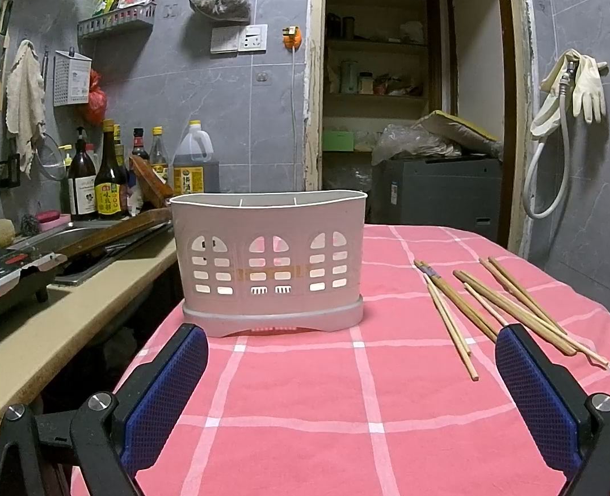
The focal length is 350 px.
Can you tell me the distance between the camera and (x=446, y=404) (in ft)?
0.703

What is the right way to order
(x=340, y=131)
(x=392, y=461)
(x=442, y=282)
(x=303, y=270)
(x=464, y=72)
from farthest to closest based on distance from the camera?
1. (x=340, y=131)
2. (x=464, y=72)
3. (x=442, y=282)
4. (x=303, y=270)
5. (x=392, y=461)

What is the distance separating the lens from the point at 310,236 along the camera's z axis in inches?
11.99

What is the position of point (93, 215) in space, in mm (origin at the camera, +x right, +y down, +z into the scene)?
(-595, -79, 841)

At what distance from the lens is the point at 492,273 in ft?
1.459

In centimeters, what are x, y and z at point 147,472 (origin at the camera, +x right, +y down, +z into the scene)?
(-9.6, 13.0, 15.7)

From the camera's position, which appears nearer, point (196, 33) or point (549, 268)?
point (196, 33)

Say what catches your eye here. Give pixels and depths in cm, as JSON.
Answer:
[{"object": "chopsticks", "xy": [493, 306], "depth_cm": 35.2}, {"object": "basket", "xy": [269, 265], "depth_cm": 30.7}]

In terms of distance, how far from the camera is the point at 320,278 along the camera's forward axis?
320mm

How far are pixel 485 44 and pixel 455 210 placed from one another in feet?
3.039

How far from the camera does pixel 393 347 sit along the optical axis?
0.965ft

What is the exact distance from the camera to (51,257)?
1.133 feet

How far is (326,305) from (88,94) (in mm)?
1019

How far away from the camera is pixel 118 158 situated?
2.777 feet

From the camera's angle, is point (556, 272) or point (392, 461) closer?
point (392, 461)

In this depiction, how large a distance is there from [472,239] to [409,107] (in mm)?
1857

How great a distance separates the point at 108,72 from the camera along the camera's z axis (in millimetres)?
913

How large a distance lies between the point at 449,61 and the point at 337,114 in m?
0.832
